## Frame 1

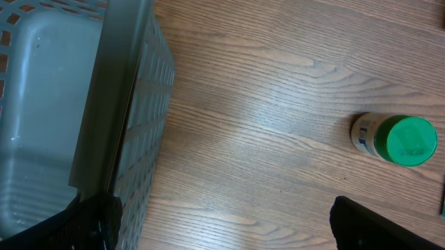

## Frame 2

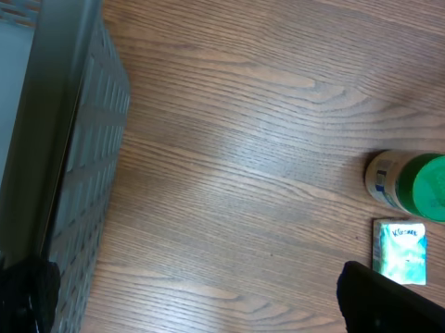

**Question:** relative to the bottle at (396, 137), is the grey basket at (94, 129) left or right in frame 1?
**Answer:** left

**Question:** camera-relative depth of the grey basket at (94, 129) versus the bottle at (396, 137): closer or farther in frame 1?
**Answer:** closer

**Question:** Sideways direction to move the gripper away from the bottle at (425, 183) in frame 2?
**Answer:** left

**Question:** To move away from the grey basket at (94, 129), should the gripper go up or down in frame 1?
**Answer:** down

